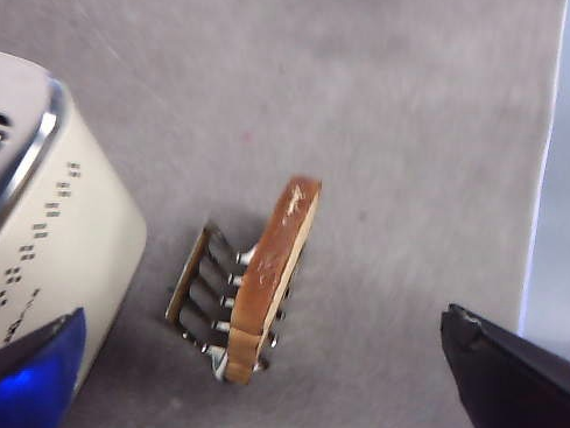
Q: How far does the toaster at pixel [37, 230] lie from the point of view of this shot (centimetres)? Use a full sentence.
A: The toaster at pixel [37, 230] appears at a camera distance of 28.1 centimetres.
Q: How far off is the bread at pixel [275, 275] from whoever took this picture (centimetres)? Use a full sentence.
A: From where the picture was taken, the bread at pixel [275, 275] is about 26.9 centimetres away.
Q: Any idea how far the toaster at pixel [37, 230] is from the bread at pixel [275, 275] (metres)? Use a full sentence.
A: As the crow flies, the toaster at pixel [37, 230] to the bread at pixel [275, 275] is 0.130 metres.
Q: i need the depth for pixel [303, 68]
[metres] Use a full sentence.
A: Looking through the camera, pixel [303, 68] is about 0.527 metres away.
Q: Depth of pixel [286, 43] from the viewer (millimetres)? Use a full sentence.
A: The z-distance from the camera to pixel [286, 43] is 546 millimetres.
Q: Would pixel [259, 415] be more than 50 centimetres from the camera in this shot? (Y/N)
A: N
